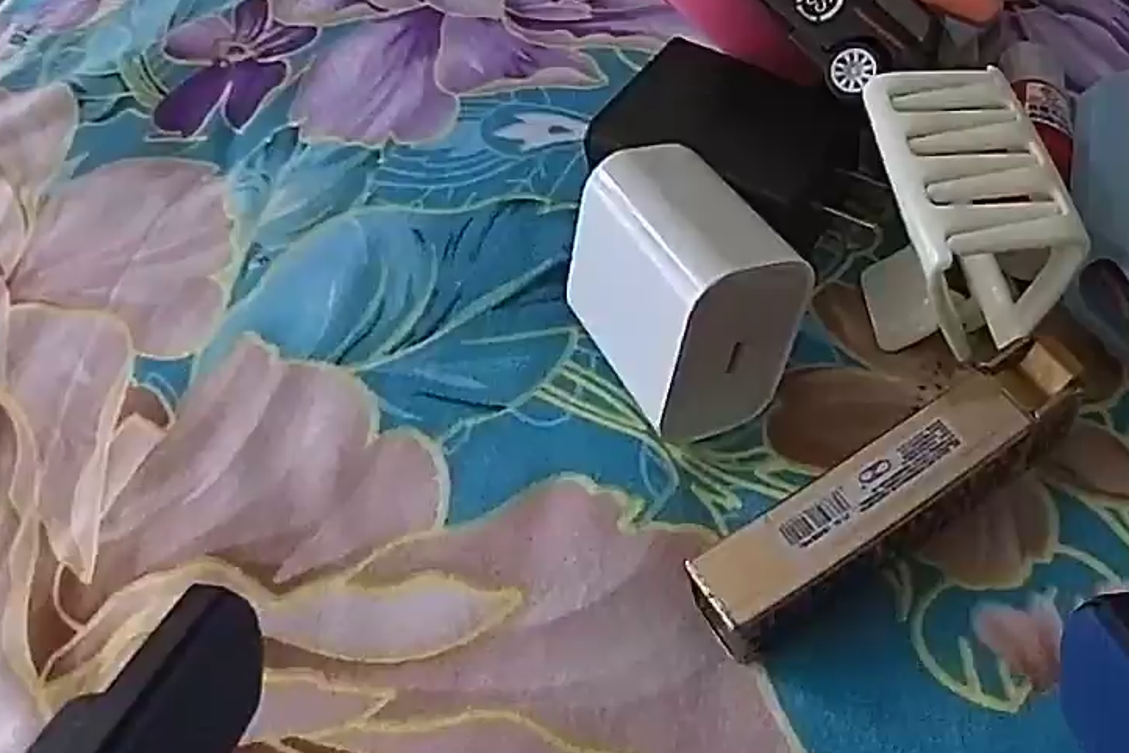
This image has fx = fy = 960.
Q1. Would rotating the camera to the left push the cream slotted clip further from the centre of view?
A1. yes

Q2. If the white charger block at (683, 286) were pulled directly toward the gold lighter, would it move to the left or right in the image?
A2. right

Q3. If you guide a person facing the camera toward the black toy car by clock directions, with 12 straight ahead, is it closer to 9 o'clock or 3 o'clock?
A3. 9 o'clock

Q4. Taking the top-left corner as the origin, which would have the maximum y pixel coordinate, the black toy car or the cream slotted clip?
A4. the cream slotted clip

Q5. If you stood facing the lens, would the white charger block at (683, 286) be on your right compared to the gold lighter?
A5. yes

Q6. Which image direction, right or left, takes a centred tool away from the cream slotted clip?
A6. left

